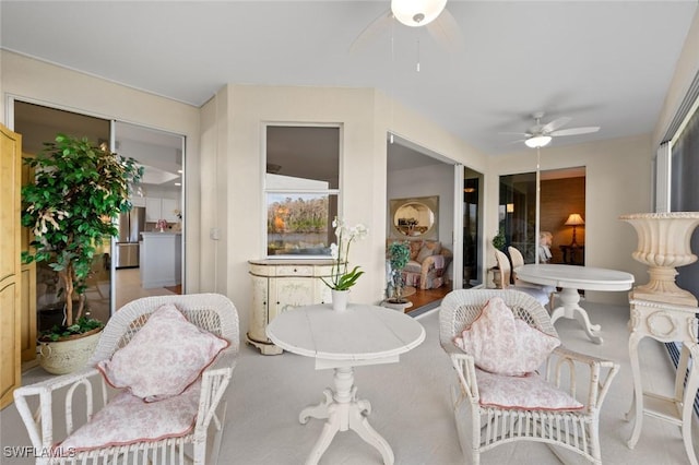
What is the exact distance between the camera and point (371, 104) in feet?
10.4

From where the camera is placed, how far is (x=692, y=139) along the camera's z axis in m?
2.77

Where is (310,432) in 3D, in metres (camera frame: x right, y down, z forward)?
(-0.23, 1.18, 1.73)

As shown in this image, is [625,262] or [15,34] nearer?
[15,34]

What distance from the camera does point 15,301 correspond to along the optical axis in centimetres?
208

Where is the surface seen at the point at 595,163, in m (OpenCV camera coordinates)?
(4.07, -1.15, 4.88)

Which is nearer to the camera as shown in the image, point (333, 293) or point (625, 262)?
point (333, 293)

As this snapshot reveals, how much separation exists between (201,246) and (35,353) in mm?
1645

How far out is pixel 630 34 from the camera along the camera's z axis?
2.26 m

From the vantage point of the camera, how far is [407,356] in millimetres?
2803

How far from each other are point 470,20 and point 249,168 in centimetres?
233

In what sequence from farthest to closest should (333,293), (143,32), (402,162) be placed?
(402,162), (143,32), (333,293)

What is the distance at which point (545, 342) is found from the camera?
1.63 metres

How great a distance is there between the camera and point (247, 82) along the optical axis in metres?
3.04

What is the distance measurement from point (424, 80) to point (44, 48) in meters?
3.37

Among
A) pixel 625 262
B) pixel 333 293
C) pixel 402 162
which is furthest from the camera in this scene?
pixel 402 162

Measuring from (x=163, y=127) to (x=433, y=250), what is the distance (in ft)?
15.9

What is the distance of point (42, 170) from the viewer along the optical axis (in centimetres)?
258

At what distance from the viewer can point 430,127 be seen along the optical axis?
13.6 ft

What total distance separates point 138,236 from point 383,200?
2833 millimetres

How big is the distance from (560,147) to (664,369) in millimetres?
3834

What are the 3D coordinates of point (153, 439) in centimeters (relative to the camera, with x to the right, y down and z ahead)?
(-77, 82, 117)

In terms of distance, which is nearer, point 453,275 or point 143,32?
point 143,32
